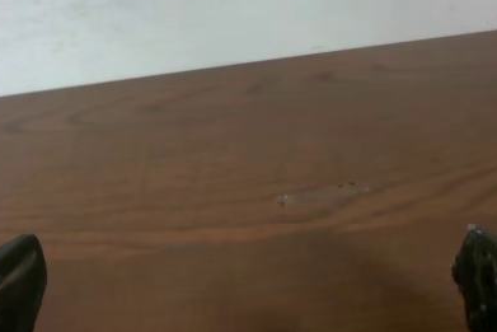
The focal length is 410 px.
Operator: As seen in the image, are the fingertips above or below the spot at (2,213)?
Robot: Below.
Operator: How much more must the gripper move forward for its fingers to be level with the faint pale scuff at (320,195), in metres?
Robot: 0.226 m.
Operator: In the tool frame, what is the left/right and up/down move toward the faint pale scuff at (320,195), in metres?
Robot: Right: 0.065 m and down: 0.130 m.
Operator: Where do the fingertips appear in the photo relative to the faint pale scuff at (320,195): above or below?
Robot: Below.
